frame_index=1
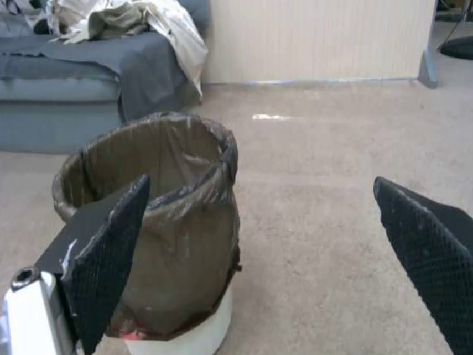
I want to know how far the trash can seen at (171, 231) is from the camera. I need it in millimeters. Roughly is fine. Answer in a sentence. Along the camera's viewing axis, the trash can seen at (171, 231) is 297 millimetres out.
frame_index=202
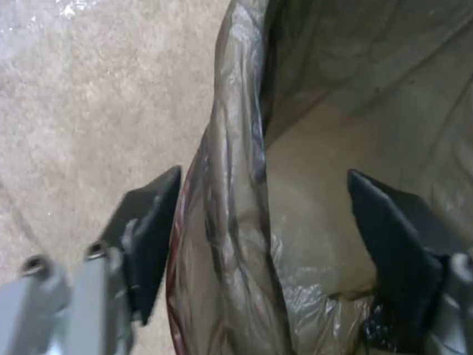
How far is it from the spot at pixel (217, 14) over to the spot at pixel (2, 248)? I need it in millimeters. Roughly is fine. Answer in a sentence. The Euclidean distance from the spot at pixel (217, 14) to the spot at pixel (2, 248) measures 329 millimetres.
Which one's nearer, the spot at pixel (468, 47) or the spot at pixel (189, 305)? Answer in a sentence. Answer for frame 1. Comparing how far the spot at pixel (468, 47) and the spot at pixel (189, 305) are from the camera, the nearer is the spot at pixel (189, 305).
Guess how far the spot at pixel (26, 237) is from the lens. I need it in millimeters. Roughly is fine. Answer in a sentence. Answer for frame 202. The camera sees the spot at pixel (26, 237) at a depth of 250 millimetres.
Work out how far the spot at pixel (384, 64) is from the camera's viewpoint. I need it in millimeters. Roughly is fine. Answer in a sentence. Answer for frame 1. The spot at pixel (384, 64) sits 1417 millimetres from the camera.
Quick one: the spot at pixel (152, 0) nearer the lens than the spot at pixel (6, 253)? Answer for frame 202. No
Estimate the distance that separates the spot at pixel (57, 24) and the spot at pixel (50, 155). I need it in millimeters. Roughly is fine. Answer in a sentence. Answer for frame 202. The Euclidean distance from the spot at pixel (57, 24) to the spot at pixel (50, 155) measures 124 millimetres.
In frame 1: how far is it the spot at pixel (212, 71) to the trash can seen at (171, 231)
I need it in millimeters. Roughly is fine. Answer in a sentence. As the crow flies, the spot at pixel (212, 71) to the trash can seen at (171, 231) is 1404 millimetres.
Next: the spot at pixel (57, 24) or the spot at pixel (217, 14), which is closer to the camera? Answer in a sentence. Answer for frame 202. Comparing the spot at pixel (57, 24) with the spot at pixel (217, 14), the nearer to the camera is the spot at pixel (57, 24).
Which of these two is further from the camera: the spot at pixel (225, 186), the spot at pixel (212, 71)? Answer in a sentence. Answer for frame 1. Out of the spot at pixel (225, 186) and the spot at pixel (212, 71), the one further from the camera is the spot at pixel (212, 71).
